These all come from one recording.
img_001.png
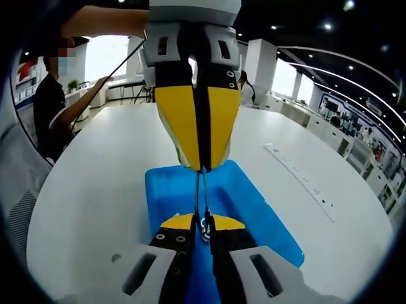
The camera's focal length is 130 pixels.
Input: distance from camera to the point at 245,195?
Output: I'd say 16.2 cm.
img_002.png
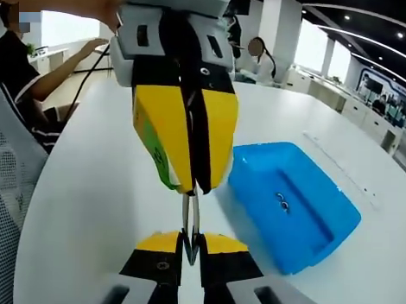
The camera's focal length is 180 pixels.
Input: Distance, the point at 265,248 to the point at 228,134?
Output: Close to 15.7 cm.
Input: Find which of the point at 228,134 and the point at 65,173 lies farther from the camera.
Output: The point at 65,173 is farther.
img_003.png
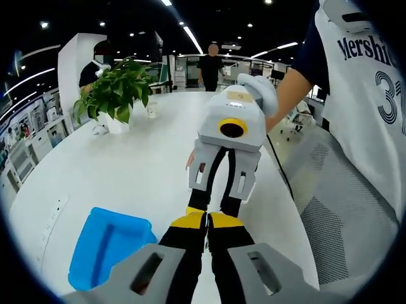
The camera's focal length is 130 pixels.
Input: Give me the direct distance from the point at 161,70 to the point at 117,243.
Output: Looks like 176.5 cm.
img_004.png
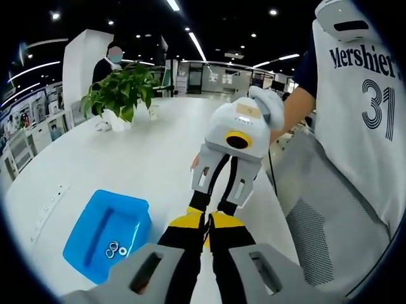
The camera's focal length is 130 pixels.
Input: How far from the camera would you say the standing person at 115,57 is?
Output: Roughly 91.5 cm from the viewpoint.
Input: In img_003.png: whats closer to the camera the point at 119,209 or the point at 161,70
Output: The point at 119,209, by the look of it.
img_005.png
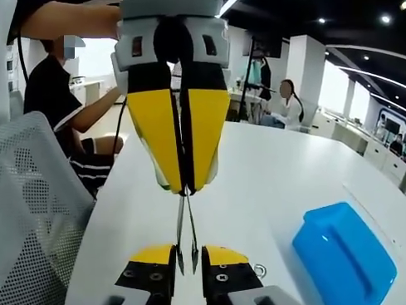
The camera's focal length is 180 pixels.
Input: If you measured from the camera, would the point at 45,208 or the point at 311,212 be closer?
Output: Should be the point at 45,208.
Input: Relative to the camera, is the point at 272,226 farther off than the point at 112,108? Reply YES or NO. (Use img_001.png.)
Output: NO
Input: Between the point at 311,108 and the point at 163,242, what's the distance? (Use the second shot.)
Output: Close to 84.5 cm.
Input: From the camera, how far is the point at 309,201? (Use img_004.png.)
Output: It's about 22.8 cm away.
